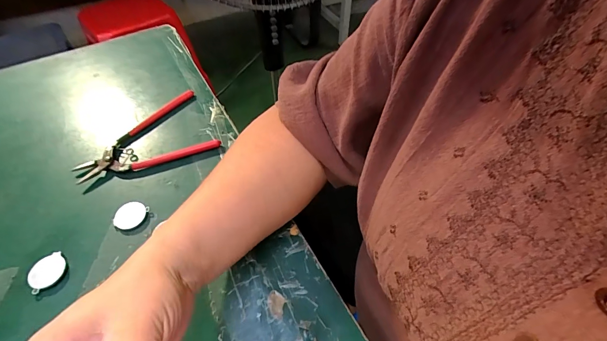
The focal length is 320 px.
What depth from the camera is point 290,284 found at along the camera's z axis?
0.275 meters

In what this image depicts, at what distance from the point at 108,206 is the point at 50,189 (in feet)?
0.263

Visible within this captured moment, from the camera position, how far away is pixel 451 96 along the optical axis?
190mm

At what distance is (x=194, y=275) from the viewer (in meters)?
0.217

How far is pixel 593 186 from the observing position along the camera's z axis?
0.143 m

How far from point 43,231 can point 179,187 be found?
13.0 centimetres

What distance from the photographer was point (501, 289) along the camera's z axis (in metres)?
0.174

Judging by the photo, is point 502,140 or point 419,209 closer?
point 502,140

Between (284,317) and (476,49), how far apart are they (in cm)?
22.7

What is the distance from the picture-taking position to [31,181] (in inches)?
14.08

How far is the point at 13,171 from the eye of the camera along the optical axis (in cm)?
36.7

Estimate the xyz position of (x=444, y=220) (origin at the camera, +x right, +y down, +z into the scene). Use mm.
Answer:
(85, 30, 195)

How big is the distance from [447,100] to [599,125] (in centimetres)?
7.1

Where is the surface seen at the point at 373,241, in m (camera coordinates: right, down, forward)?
(0.054, 0.055, 0.251)

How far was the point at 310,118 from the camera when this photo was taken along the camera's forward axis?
0.285 meters

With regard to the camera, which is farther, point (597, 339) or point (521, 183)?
point (521, 183)

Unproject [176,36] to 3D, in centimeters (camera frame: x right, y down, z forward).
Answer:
(-20.8, -22.0, 53.4)

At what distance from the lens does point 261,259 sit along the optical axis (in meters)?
0.290

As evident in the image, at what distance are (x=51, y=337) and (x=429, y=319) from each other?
20.3 centimetres

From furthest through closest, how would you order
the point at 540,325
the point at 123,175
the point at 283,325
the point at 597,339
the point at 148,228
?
the point at 123,175
the point at 148,228
the point at 283,325
the point at 540,325
the point at 597,339

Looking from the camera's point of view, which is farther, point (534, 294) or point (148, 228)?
point (148, 228)

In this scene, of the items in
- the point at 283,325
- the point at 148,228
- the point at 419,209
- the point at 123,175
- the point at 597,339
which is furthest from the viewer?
the point at 123,175

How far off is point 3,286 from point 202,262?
202 mm
